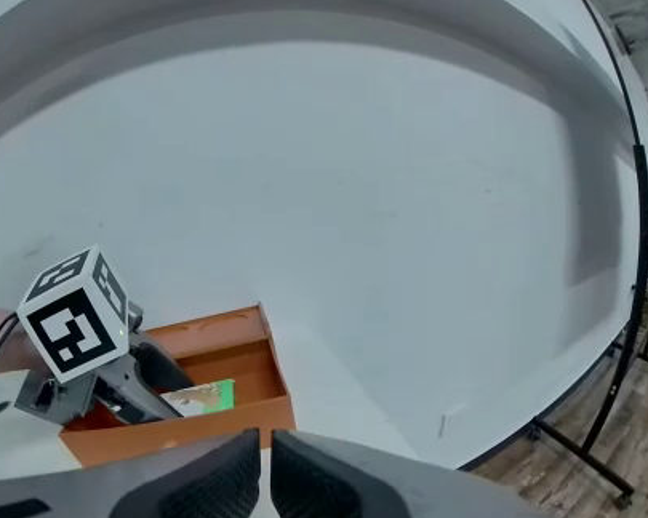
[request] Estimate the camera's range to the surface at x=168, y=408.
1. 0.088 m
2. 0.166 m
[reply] 2. 0.166 m
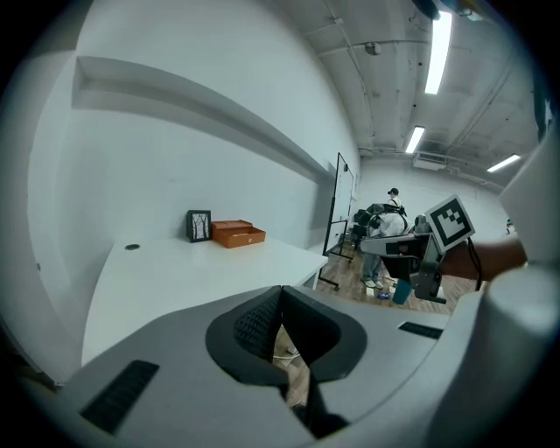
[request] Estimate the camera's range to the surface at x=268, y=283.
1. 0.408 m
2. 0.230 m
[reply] 1. 0.408 m
